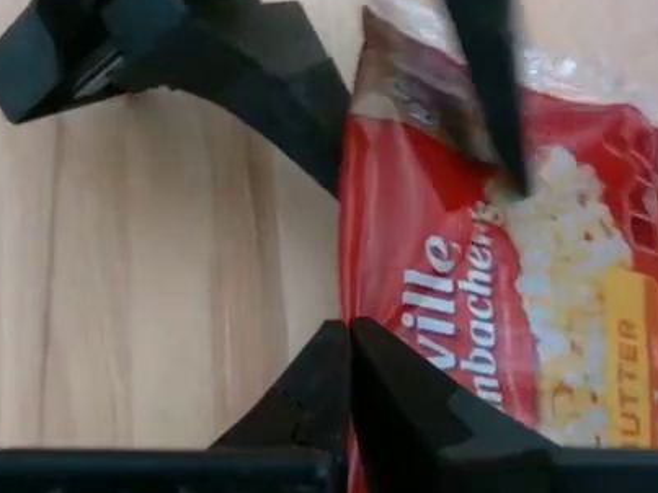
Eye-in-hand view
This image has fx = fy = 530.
is the spot at (x=77, y=147) closer than 10 centimeters to the camera
Answer: No.
Compare the depth of the spot at (x=381, y=257) and the spot at (x=44, y=377); which is closer to the camera?
Answer: The spot at (x=381, y=257).
Find the depth of the spot at (x=307, y=421).
Answer: 6.4 centimeters.
